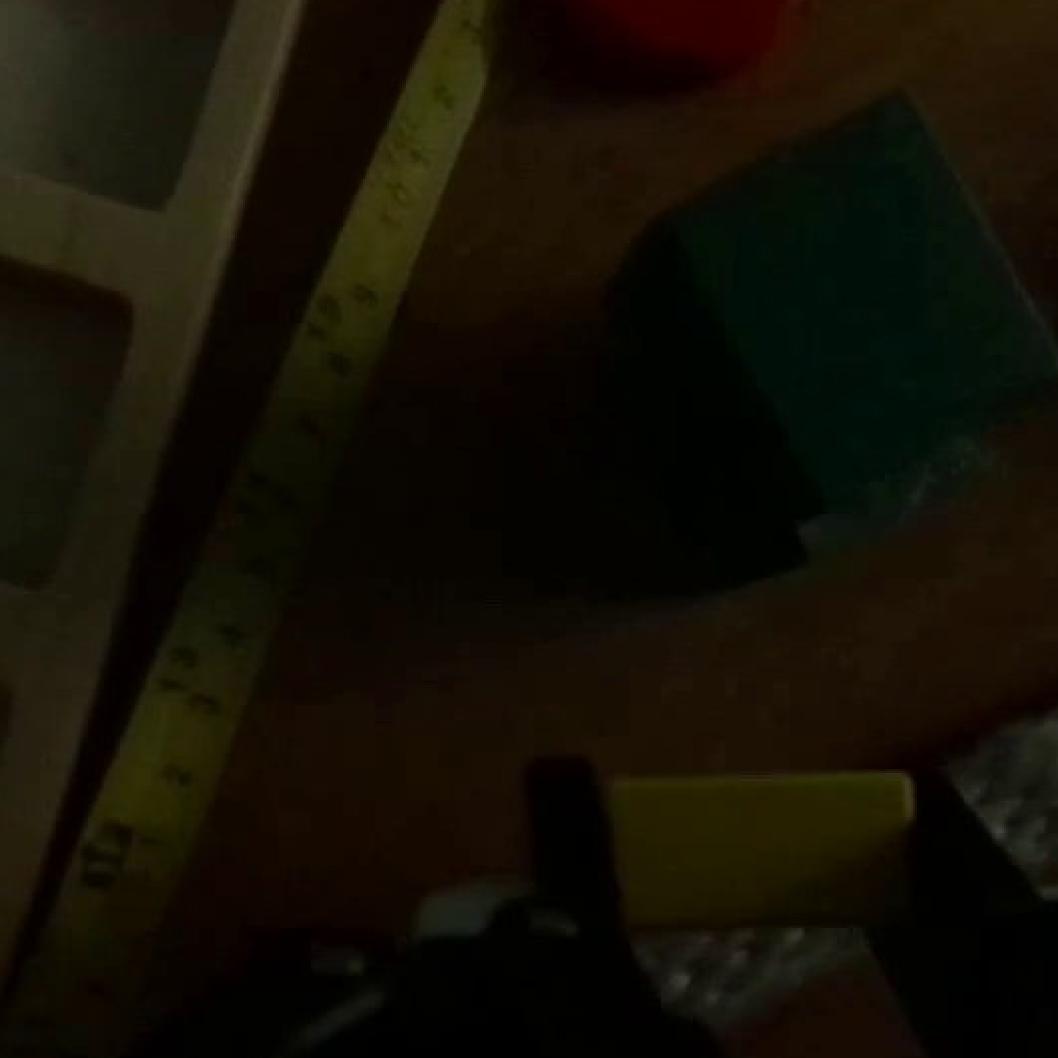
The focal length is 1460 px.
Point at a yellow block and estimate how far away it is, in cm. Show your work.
Pixel: (740, 849)
Edge pixels: (758, 778), (762, 927)
Span in the image = √((762 − 758)² + (927 − 778)²) = 149 px
Real span ≈ 1.6 cm
Depth = focal length × real span ÷ span in the image = 1460 × 1.6 ÷ 149 = 15.7 cm
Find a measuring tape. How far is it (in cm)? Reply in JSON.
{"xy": [76, 993], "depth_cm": 19.0}
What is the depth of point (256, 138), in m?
0.193
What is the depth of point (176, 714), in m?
0.194
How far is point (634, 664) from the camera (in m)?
0.205
